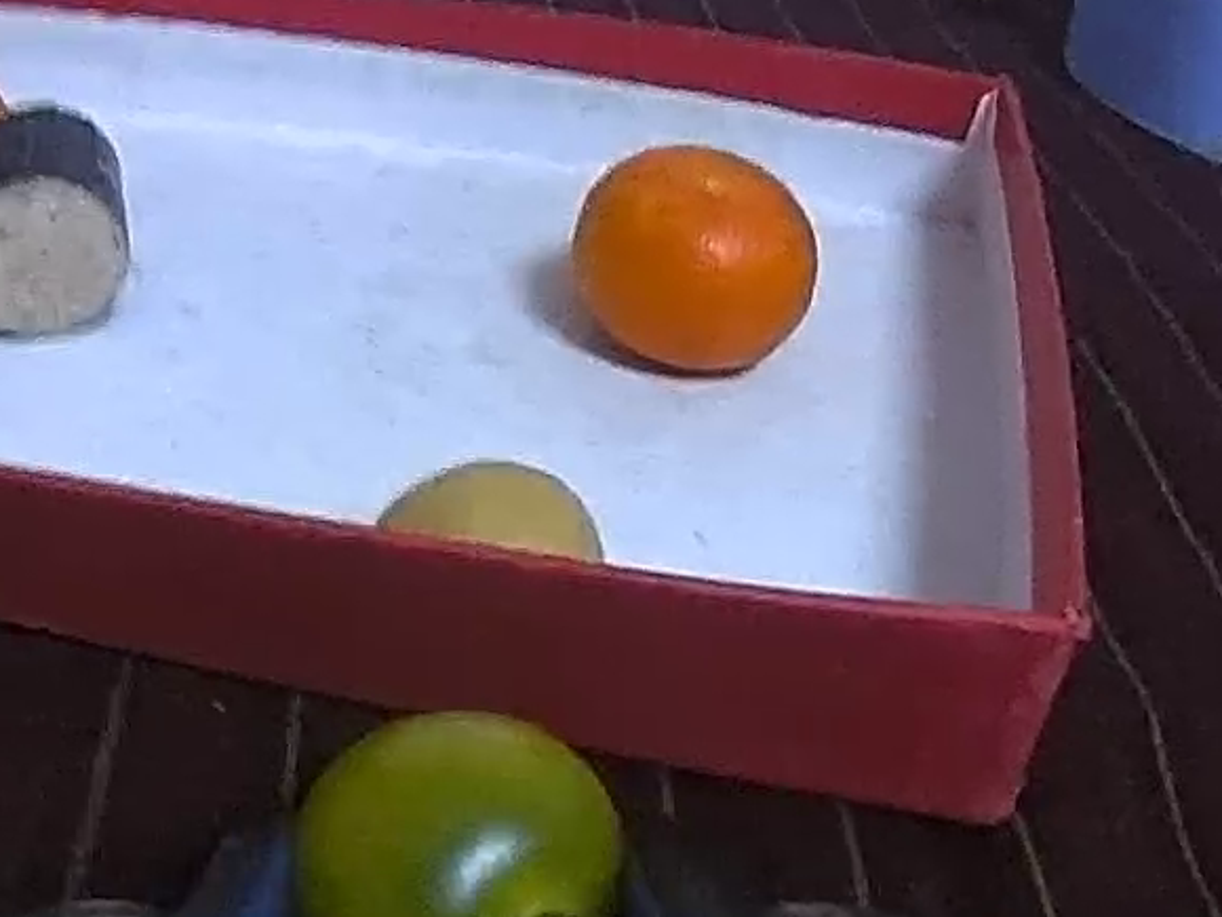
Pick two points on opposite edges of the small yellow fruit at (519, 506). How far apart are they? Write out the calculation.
Actual span ≈ 2.4 cm
Opposite edges: (407, 489), (591, 517)
Span in pixels = sqrt((591 - 407)^2 + (517 - 489)^2) = 186 px
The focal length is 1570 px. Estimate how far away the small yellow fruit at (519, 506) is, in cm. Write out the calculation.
Distance from the camera = focal length * actual span / span in pixels = 1570 * 2.4 / 186 = 20.3 cm
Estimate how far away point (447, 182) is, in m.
0.34
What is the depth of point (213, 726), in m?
0.20
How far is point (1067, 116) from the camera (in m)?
0.41
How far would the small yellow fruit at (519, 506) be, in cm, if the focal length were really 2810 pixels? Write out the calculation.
Distance from the camera = focal length * actual span / span in pixels = 2810 * 2.4 / 186 = 36.3 cm
